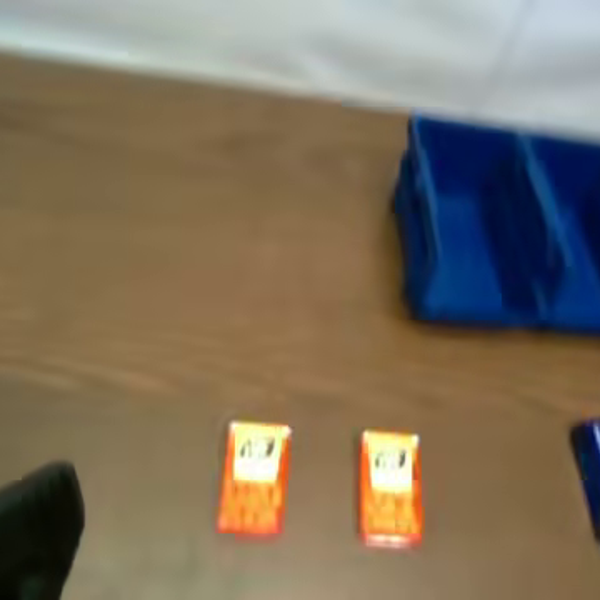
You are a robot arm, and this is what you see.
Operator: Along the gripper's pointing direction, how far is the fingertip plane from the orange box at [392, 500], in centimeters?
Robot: 17.3 cm.
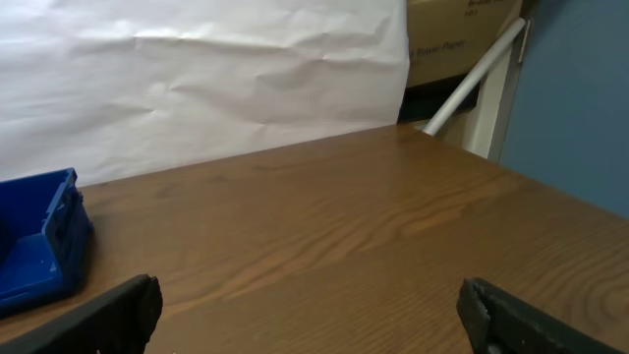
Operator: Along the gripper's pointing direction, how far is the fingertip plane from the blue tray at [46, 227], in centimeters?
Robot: 16.3 cm.
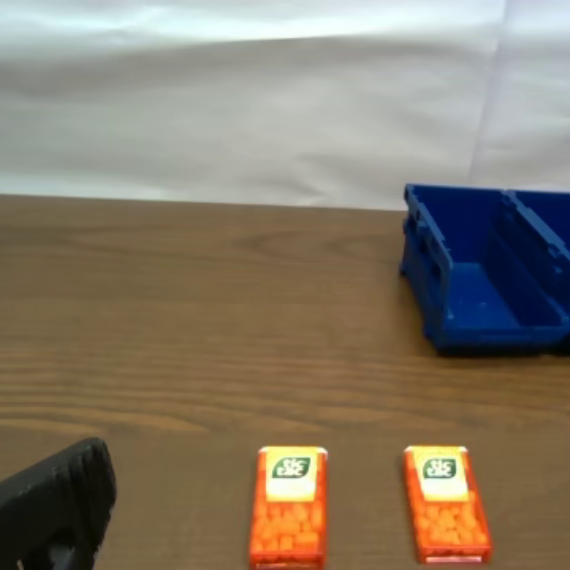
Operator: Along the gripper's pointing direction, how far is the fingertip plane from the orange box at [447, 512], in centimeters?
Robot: 12.0 cm.
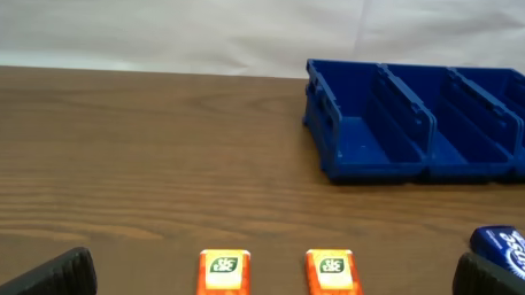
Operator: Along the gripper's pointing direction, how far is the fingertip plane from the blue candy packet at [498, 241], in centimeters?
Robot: 18.1 cm.
